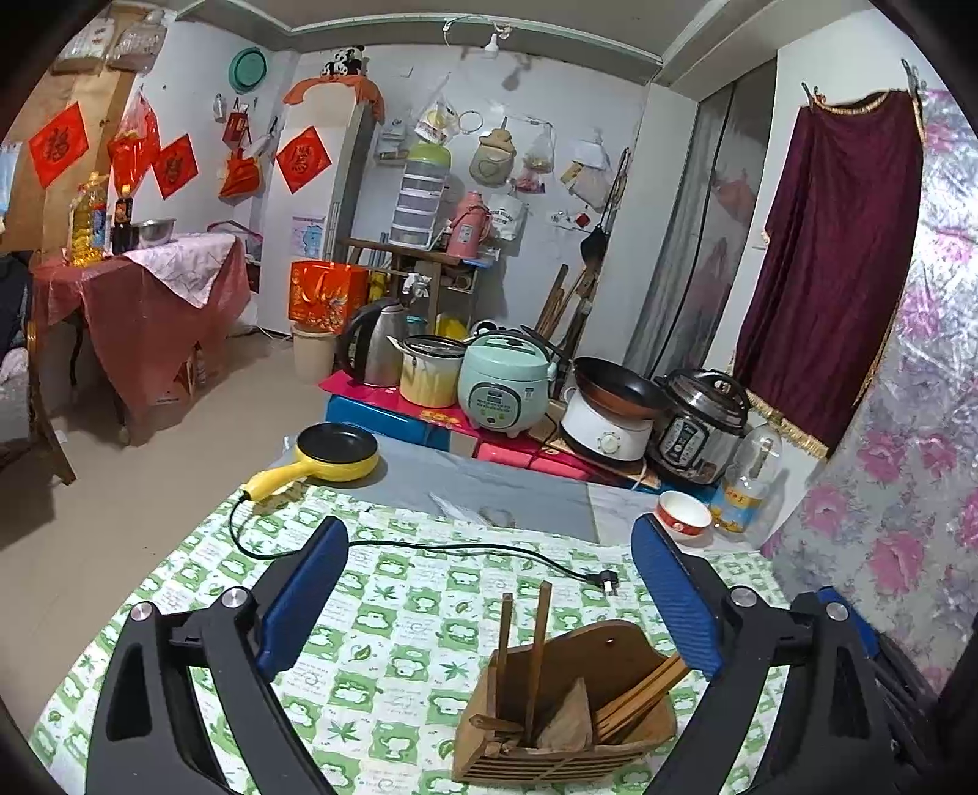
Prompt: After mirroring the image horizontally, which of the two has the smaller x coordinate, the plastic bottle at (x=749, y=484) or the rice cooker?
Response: The plastic bottle.

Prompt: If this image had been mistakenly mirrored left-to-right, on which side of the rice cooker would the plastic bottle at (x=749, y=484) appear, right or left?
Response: Left.

